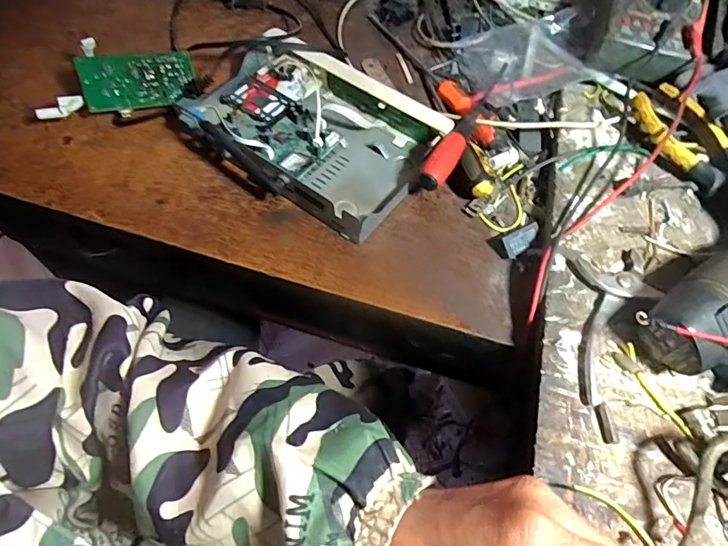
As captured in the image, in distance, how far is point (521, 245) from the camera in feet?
1.337

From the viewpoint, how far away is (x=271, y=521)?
257 mm

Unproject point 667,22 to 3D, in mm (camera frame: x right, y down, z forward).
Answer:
(286, -236, 457)

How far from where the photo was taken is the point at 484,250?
422 millimetres

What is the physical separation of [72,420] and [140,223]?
178mm

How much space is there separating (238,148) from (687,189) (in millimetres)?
386

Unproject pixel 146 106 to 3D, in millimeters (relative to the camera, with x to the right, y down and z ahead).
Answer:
(-210, -161, 468)

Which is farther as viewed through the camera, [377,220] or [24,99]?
[24,99]

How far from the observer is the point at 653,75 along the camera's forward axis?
0.466 metres

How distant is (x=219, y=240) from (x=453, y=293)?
7.97 inches

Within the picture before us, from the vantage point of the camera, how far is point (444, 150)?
424 mm

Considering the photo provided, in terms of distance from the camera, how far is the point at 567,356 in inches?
13.22

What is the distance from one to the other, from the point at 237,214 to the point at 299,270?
82mm

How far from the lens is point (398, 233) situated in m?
0.429

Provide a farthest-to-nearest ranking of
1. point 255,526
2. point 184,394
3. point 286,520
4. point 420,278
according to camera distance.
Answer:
point 420,278 > point 184,394 > point 255,526 > point 286,520

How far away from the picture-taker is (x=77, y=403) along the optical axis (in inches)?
12.00

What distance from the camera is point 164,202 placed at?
43.1cm

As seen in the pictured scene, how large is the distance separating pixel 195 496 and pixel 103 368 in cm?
10.5

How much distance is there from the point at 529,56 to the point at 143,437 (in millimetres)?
498

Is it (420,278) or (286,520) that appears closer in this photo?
(286,520)

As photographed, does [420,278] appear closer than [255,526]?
No

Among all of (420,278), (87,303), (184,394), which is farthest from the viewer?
(420,278)

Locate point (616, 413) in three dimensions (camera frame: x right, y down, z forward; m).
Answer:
(0.164, 0.091, 0.315)
